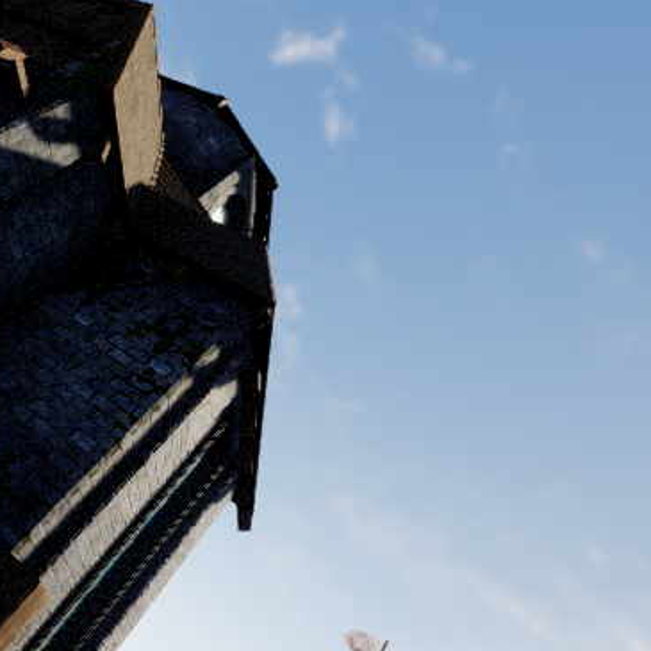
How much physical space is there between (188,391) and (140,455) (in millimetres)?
1176

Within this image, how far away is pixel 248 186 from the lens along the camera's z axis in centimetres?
1537

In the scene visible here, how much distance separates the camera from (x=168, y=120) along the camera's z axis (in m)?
13.6

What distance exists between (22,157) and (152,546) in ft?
23.0

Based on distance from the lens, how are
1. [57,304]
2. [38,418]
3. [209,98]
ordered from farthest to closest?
[209,98] → [57,304] → [38,418]

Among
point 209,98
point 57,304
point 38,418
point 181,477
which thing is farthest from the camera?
point 209,98

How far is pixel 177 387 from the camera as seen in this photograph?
817 centimetres

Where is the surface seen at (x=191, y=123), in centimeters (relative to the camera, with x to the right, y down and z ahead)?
(-347, -517, 1383)

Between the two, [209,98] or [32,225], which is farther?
[209,98]

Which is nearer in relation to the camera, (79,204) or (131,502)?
(131,502)

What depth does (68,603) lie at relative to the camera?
812 cm

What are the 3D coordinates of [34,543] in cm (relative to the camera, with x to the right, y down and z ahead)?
(-348, 257, 659)

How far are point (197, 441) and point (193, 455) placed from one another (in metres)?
0.27

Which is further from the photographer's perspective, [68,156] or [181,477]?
[181,477]

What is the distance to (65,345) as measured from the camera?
819 cm

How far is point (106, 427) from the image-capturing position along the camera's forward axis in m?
7.43

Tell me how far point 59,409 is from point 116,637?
5.09 meters

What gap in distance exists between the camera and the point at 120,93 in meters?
8.08

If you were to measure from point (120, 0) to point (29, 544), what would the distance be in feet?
31.2

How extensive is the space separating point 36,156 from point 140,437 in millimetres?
4181

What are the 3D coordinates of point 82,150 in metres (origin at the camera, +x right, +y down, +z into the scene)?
(-3.68, -2.64, 7.95)

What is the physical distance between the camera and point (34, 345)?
8.10 meters

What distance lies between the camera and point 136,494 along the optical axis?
26.6 feet
